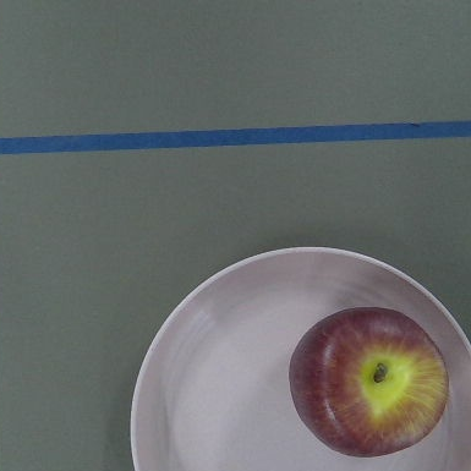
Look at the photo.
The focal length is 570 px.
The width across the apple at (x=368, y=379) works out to 76 millimetres.
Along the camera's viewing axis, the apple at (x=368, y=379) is 273 millimetres out.
